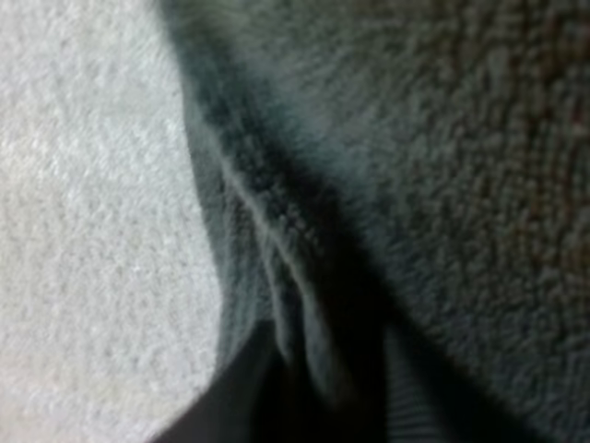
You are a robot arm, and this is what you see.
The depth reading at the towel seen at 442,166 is 11 centimetres.
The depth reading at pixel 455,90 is 11 centimetres.
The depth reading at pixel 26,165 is 18 centimetres.
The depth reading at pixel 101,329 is 20 centimetres.
